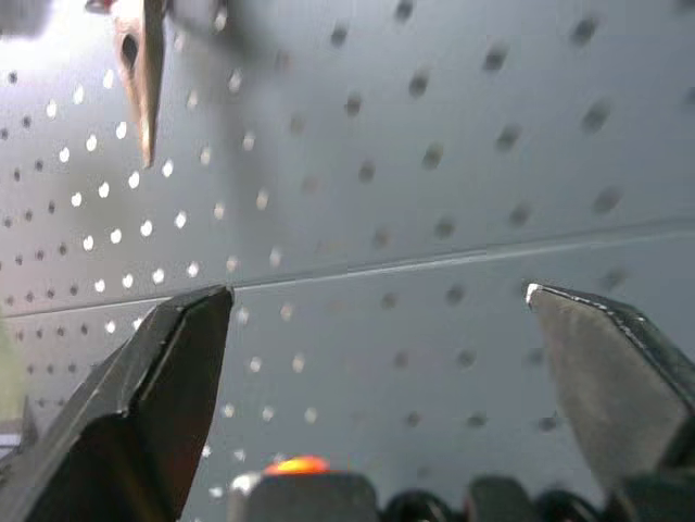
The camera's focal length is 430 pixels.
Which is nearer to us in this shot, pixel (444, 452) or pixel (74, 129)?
Pixel (444, 452)
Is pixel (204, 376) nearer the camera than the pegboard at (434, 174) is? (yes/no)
Yes
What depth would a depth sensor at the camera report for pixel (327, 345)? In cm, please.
17.7 cm
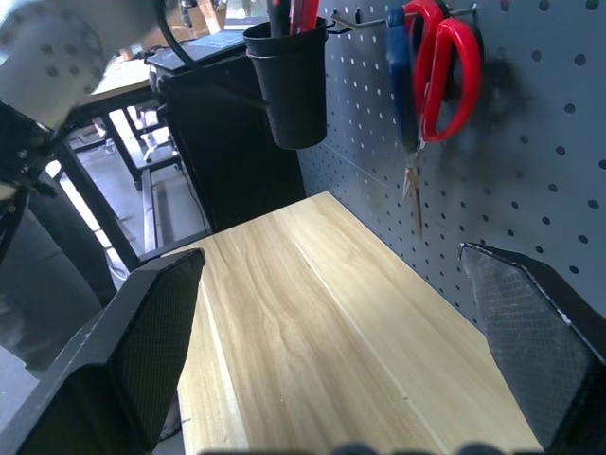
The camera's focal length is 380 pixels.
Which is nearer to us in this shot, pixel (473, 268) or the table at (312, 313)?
Pixel (473, 268)
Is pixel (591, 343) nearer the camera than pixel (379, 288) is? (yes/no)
Yes
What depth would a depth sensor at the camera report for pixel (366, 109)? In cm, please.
38.7 cm
